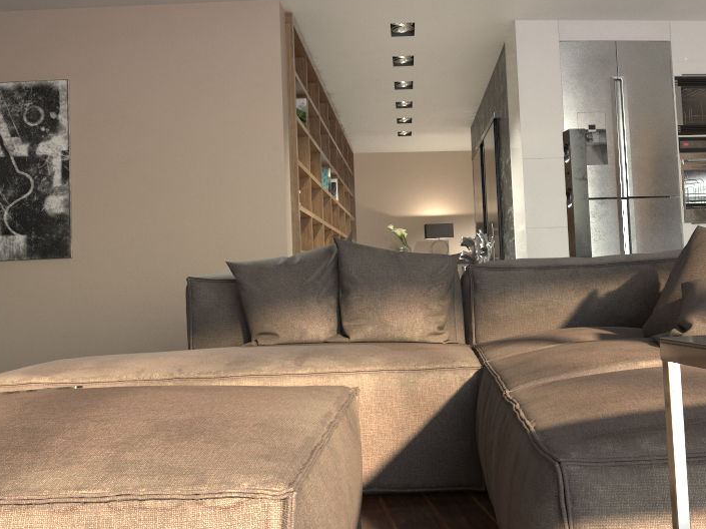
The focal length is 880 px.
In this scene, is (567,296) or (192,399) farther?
(567,296)

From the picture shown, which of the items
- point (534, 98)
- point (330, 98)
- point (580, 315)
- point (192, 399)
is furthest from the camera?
point (330, 98)

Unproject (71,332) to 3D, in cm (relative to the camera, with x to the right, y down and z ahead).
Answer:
(-180, 43, 582)

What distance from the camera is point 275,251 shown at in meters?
5.74

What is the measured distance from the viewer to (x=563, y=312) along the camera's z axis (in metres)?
3.21

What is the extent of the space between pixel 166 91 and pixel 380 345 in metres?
3.46

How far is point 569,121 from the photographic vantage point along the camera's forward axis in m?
6.39

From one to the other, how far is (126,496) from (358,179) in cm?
1188

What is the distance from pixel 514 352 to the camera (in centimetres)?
263

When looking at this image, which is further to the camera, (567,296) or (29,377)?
(567,296)

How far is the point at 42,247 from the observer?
5.81 meters

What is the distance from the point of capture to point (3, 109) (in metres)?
5.85

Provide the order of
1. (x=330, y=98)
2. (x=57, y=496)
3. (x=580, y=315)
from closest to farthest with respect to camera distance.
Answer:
(x=57, y=496) → (x=580, y=315) → (x=330, y=98)

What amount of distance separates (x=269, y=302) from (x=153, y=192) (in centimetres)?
289

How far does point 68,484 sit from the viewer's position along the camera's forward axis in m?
1.21

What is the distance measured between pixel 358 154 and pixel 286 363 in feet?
34.3

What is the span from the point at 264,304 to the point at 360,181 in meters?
9.89

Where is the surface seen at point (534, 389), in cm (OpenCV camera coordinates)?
(38, 26, 184)

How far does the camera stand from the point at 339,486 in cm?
157

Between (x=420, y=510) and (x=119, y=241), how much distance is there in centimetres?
384

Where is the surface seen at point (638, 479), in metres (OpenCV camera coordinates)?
(0.40, 0.30, 1.22)

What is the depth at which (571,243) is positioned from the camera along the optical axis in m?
3.88

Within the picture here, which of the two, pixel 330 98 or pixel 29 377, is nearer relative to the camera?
pixel 29 377
